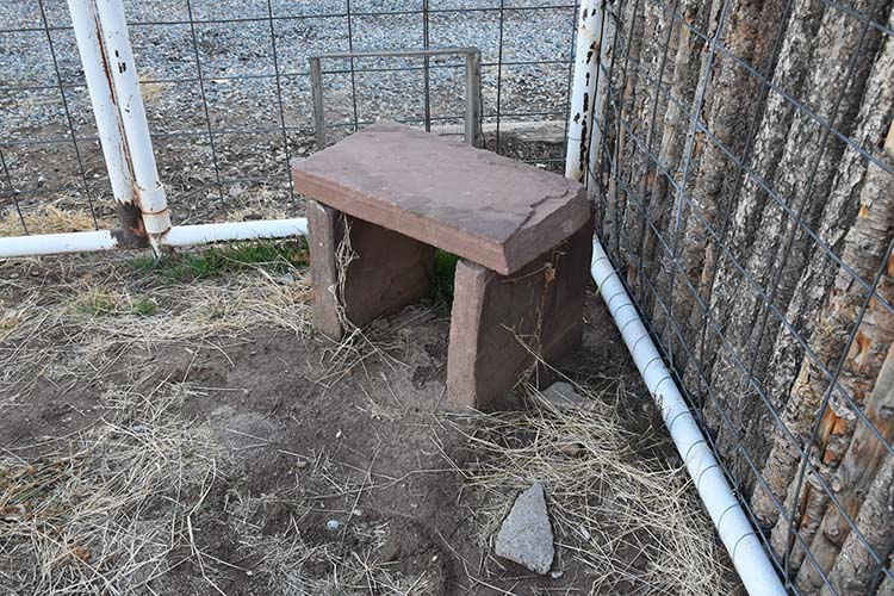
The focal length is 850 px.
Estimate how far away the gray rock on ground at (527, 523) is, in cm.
231.1
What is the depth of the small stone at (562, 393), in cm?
281.0
